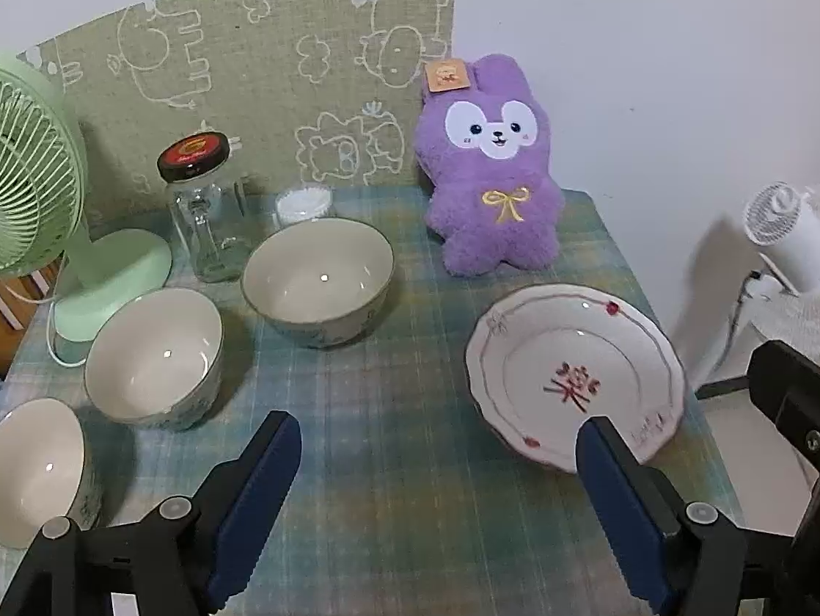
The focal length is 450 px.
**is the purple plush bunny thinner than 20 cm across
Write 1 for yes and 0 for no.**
1

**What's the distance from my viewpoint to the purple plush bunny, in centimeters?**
39.6

